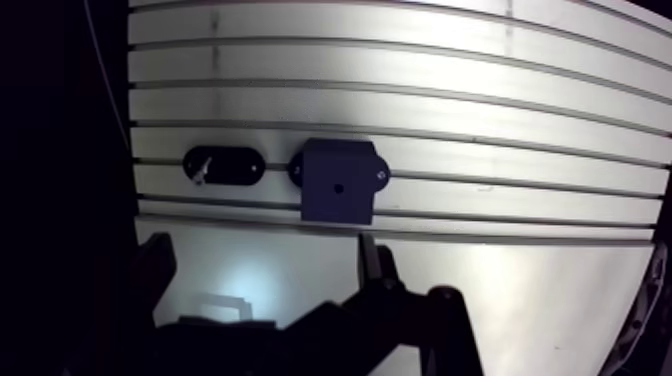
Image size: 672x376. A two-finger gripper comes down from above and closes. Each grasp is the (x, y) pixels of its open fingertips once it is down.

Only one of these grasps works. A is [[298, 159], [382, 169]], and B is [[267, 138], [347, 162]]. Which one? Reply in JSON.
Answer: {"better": "A", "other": "finger_hits_object"}

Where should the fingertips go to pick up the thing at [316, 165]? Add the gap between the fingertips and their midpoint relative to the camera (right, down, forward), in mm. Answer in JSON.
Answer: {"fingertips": [[298, 177], [381, 182]], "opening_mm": 90, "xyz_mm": [8, -21, 416]}

